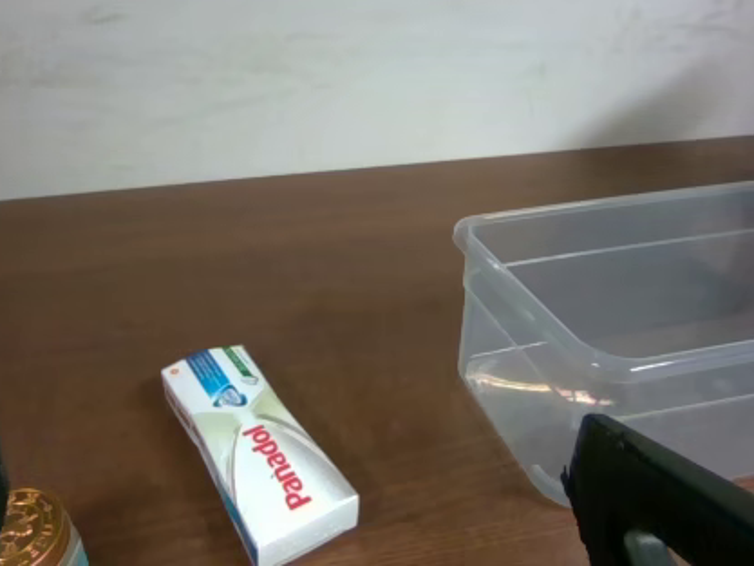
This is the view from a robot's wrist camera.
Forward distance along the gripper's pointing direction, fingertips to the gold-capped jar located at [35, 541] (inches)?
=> Around 2.7 in
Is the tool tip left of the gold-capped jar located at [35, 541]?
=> No
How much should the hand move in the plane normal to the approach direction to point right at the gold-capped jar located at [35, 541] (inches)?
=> 3.6 in to the left, 4.6 in down
